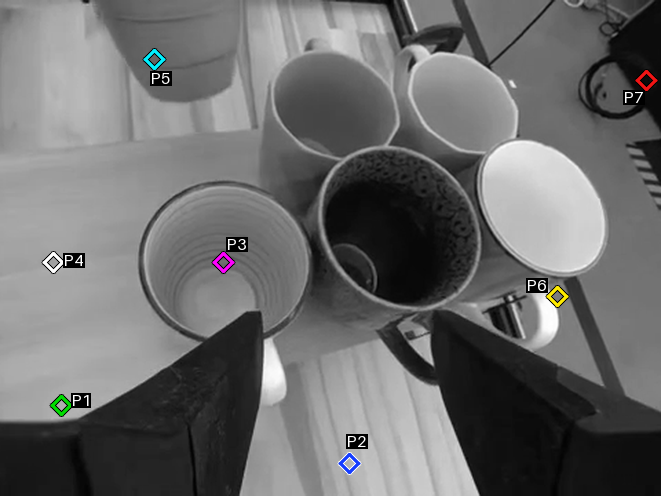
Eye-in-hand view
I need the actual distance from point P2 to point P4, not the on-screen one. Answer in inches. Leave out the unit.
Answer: 12.9
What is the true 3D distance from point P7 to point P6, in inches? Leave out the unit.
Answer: 46.7
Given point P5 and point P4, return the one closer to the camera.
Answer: point P5
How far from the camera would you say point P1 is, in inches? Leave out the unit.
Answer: 10.6
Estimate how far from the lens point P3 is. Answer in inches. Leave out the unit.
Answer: 10.1
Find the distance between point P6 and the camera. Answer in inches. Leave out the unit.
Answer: 65.2
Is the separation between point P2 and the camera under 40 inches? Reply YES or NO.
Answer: YES
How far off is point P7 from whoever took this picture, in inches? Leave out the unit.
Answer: 81.6
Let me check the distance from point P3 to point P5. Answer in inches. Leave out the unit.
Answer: 4.9
